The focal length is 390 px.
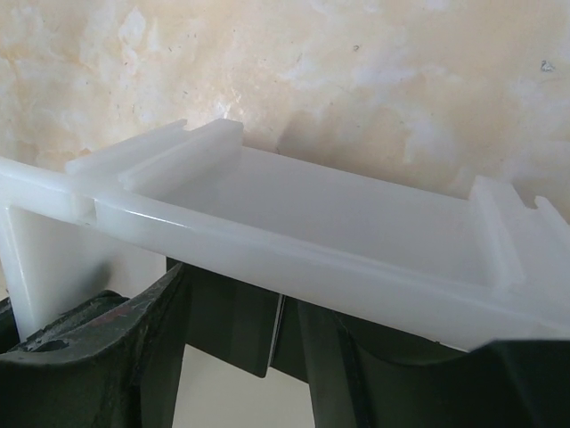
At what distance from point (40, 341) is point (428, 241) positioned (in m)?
0.114

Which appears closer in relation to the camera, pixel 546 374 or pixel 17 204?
pixel 546 374

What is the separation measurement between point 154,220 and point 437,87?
0.381 ft

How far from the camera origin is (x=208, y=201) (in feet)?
0.354

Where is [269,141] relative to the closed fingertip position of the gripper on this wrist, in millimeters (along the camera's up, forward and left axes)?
(53, 22, -8)

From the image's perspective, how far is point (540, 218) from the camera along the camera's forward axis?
11.2 centimetres

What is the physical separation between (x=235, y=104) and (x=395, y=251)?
0.344 ft

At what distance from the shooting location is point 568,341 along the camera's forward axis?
3.6 cm

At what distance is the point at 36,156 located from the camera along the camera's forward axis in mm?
216

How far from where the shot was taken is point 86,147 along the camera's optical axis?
0.203 metres

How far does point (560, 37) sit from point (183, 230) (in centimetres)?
13.7

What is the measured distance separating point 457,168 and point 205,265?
0.108 m

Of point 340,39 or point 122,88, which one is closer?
point 340,39

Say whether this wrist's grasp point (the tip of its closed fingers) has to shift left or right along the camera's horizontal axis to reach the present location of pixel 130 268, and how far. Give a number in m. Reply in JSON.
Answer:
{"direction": "left", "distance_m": 0.041}

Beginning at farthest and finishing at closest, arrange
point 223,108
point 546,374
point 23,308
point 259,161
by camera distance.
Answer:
point 223,108 → point 259,161 → point 23,308 → point 546,374

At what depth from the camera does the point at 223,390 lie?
0.204m

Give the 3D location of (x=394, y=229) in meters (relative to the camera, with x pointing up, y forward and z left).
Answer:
(-0.004, 0.112, -0.031)

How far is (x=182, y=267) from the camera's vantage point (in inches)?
5.24

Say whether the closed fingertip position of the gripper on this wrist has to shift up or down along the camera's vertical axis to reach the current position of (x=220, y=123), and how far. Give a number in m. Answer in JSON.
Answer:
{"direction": "up", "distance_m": 0.057}

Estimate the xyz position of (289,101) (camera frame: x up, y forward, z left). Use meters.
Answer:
(0.048, 0.164, -0.002)

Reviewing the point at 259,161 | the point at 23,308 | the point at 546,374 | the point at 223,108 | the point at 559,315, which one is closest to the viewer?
the point at 546,374

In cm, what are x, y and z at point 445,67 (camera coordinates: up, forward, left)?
(5.3, 14.4, -5.8)

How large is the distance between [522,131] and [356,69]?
2.48 inches

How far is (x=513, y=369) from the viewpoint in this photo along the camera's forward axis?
0.116 feet

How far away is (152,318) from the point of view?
0.301 ft

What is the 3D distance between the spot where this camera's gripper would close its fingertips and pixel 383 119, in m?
0.079

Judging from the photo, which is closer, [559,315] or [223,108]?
[559,315]
